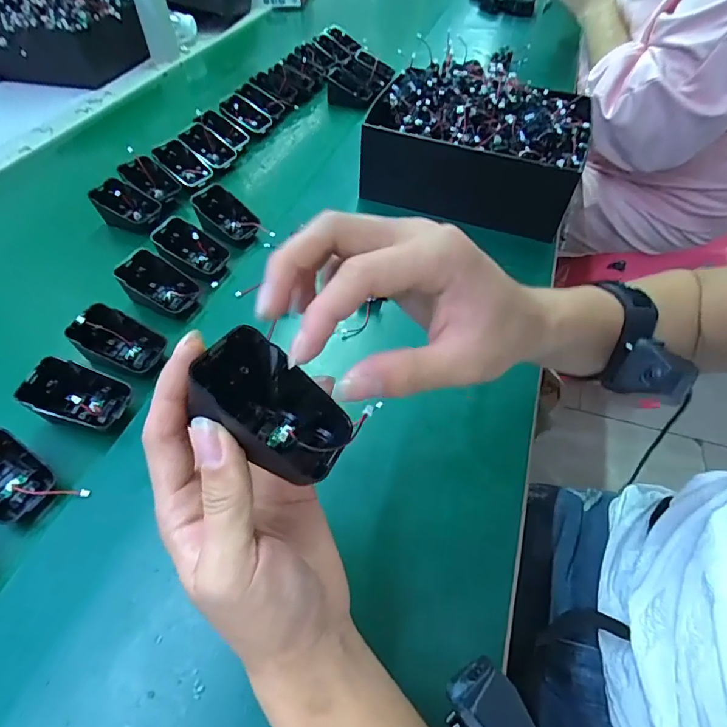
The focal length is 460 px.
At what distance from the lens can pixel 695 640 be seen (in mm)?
300

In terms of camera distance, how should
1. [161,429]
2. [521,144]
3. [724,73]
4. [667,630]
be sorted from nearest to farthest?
[161,429]
[667,630]
[521,144]
[724,73]

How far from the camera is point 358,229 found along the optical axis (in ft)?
0.680

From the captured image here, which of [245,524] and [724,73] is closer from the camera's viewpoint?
[245,524]

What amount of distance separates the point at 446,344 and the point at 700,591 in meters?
0.263

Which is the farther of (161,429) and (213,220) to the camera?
(213,220)

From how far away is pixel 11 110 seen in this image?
2.487 ft

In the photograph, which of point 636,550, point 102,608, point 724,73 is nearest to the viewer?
point 102,608

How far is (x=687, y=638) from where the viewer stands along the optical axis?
0.297 metres

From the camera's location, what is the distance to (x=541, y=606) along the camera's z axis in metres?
0.414

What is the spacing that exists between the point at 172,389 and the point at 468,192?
1.390 feet

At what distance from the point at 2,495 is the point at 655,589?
1.521 ft

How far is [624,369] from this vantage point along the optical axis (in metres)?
0.287

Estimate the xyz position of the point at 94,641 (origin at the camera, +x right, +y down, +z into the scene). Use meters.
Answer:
(-0.156, 0.161, 0.268)

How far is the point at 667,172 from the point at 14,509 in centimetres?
96.8

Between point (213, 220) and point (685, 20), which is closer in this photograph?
point (213, 220)

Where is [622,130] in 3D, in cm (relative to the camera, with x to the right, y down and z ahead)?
(39.4, -35.5, 70.3)

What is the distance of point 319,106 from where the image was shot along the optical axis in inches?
30.48

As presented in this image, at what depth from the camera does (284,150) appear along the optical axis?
669mm

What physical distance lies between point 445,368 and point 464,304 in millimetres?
30

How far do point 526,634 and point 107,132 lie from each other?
1143 mm

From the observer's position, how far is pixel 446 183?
1.673 feet

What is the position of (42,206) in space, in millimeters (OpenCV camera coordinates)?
(-645, -314, 928)
